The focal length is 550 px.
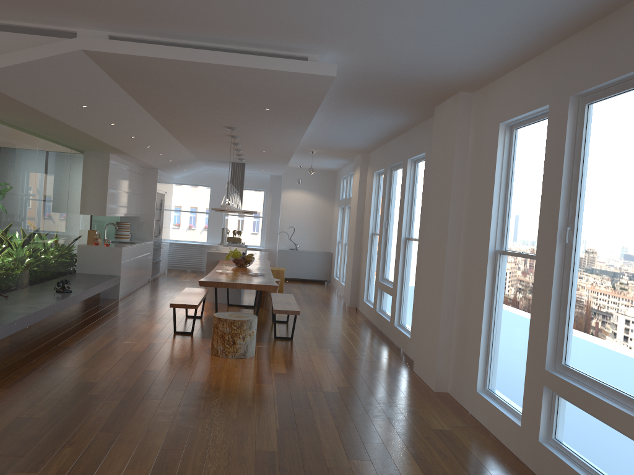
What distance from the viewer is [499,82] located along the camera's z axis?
4.35m

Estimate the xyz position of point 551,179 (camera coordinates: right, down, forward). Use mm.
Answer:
(1483, -369, 3465)

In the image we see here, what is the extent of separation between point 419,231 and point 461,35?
3003mm

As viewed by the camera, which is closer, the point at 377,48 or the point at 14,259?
the point at 377,48

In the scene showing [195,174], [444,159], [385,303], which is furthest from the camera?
[195,174]

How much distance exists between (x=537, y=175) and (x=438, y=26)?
4.23 ft

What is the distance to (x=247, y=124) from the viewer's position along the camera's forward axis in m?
6.38

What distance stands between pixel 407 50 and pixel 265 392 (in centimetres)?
291

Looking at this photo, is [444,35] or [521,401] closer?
[444,35]

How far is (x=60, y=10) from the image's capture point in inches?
141

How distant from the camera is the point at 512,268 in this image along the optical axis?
4067mm

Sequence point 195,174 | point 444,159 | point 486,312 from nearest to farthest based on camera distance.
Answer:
point 486,312 → point 444,159 → point 195,174

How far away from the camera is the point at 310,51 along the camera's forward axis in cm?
405

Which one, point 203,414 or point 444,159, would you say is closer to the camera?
point 203,414

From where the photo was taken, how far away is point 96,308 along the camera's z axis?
7671mm

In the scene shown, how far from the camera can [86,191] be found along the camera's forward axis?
27.9 ft

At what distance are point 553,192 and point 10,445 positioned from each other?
3.63 meters

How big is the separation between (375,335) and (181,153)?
15.9 ft

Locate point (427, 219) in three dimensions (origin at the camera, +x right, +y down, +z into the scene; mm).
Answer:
(1117, -185, 5550)

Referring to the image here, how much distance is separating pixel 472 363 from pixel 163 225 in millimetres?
9098

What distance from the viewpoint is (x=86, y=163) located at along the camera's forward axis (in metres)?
8.49

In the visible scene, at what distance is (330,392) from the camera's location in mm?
4716

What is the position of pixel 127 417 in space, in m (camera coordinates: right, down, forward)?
(-1.32, 1.25, 3.81)
